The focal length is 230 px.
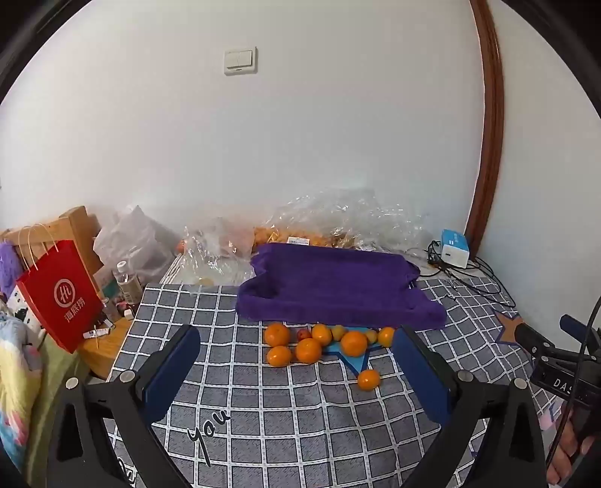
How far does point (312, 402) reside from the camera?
0.268m

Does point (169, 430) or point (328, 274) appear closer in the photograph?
point (169, 430)

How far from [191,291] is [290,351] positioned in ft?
0.765

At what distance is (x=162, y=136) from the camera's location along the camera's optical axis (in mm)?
511

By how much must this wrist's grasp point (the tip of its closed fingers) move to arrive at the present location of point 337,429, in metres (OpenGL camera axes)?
(0.052, -0.180, -0.103)

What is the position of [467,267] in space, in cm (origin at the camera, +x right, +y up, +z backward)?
(50.4, -2.2, -54.7)

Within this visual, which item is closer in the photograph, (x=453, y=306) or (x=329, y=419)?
(x=329, y=419)

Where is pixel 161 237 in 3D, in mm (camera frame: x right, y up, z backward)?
(-459, 78, -685)

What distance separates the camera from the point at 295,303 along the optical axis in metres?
0.381

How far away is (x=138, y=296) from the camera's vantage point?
1.618ft

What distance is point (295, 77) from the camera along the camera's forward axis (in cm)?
45.2

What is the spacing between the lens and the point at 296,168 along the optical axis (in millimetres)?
592

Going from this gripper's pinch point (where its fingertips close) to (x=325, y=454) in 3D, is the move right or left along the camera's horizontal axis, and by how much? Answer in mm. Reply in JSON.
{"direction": "right", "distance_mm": 35}

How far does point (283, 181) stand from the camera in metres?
0.610

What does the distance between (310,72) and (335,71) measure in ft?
0.220

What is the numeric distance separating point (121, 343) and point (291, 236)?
1.881 ft

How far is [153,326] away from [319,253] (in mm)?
394

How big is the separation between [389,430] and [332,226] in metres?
0.500

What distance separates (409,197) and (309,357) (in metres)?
0.568

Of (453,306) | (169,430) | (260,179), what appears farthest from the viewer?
(260,179)

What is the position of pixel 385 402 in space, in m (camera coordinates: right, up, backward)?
(0.124, -0.199, -0.264)

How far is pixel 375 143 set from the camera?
0.553 m

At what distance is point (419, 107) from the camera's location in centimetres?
48.5

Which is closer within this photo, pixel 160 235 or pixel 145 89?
pixel 145 89

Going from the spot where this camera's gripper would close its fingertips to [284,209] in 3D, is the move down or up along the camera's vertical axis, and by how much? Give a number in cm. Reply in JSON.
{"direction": "up", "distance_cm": 16.8}

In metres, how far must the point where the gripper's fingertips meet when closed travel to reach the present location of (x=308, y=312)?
0.258

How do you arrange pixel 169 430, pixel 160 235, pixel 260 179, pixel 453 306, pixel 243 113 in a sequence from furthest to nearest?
pixel 160 235 → pixel 260 179 → pixel 243 113 → pixel 453 306 → pixel 169 430
